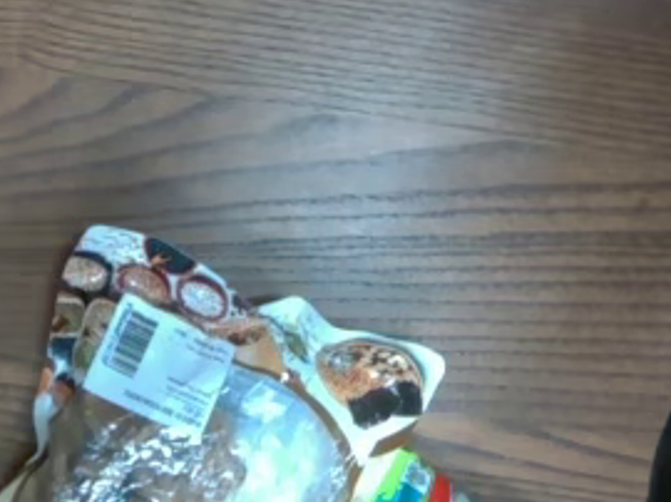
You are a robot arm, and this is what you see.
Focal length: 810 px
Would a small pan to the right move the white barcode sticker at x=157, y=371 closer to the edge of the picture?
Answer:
yes
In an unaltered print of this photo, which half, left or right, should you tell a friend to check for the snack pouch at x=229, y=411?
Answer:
left
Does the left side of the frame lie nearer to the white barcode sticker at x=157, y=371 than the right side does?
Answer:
yes
